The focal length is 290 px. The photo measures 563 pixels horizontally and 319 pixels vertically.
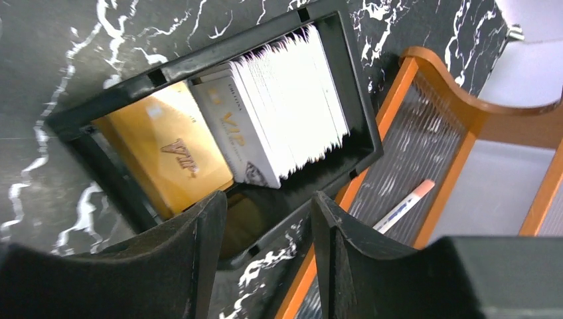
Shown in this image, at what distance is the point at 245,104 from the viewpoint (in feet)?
0.598

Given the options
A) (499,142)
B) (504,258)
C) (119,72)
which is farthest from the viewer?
(499,142)

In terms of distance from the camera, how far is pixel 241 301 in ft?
0.919

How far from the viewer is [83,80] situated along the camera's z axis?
18.0 cm

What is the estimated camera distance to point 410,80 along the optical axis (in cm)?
30.4

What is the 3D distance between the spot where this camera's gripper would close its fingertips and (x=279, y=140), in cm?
6.2

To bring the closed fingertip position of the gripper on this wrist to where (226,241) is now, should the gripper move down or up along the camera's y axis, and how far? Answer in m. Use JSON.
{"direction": "down", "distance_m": 0.034}

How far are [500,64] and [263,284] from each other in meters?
0.500

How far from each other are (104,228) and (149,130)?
77 mm

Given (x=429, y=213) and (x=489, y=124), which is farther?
(x=429, y=213)

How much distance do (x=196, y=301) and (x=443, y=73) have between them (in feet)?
1.046

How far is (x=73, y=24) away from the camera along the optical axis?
0.565 feet

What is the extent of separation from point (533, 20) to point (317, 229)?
51.5 cm

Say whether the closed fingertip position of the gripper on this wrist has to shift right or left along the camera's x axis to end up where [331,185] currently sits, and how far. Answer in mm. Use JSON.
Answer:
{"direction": "right", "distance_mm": 43}

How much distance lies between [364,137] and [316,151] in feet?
0.129

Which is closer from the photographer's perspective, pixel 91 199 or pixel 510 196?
pixel 91 199

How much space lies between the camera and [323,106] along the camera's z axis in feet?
0.699

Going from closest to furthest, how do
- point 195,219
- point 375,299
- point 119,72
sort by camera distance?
point 375,299 < point 195,219 < point 119,72

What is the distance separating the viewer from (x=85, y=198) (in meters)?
0.195

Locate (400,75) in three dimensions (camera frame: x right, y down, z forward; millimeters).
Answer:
(124, -91, 300)

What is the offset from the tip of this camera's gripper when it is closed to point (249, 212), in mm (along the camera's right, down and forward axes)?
(-16, 19, 57)

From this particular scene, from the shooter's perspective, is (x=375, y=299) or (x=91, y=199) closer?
(x=375, y=299)

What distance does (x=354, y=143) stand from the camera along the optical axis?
9.05 inches

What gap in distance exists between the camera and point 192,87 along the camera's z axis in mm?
215

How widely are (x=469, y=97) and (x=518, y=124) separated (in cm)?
5.9

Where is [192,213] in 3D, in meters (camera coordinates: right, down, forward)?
(-0.034, 0.019, 0.107)

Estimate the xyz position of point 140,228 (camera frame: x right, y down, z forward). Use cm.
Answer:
(-9.1, 4.3, 18.3)
